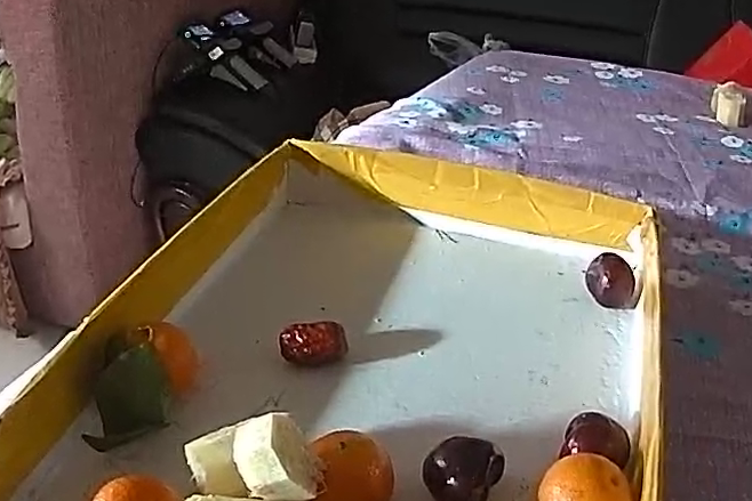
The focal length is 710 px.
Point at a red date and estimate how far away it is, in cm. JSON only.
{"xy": [313, 341], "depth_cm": 31.1}
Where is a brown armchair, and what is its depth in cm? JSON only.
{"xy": [162, 82], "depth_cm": 137.1}
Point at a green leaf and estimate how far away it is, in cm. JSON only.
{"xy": [130, 393], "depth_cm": 26.6}
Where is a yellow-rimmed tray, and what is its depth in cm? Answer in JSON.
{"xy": [648, 436], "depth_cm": 25.0}
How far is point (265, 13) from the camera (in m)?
1.624
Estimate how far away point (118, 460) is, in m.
0.265
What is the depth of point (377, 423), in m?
0.293
